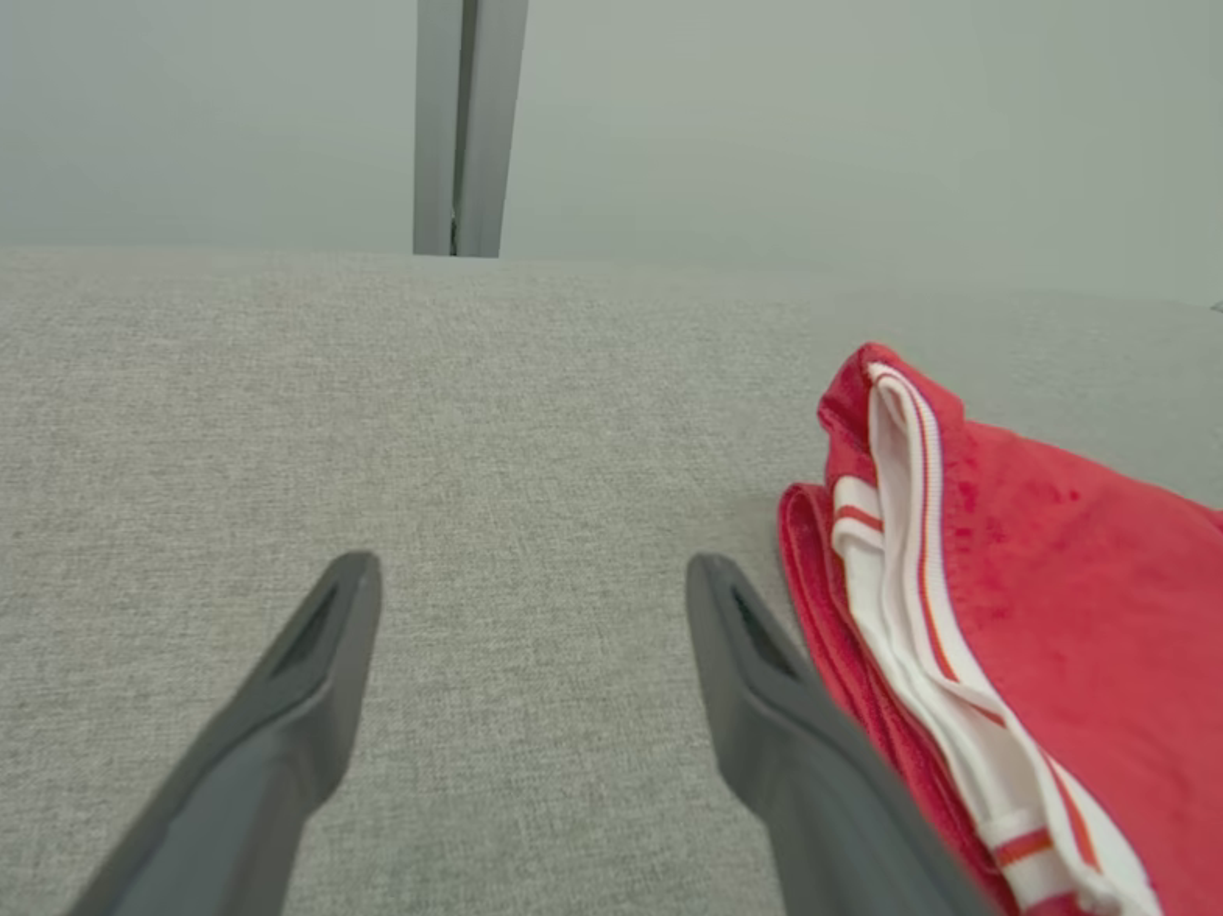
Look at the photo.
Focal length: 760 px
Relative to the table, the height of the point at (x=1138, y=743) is 22mm.
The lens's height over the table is 144mm.
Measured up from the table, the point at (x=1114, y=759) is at 21mm.
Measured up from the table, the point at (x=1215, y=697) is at 26mm.
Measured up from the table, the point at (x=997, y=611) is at 20mm.
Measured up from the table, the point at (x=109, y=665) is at 0mm.
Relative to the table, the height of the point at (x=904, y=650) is 16mm.
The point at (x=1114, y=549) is 30mm above the table.
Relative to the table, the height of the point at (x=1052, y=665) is 19mm.
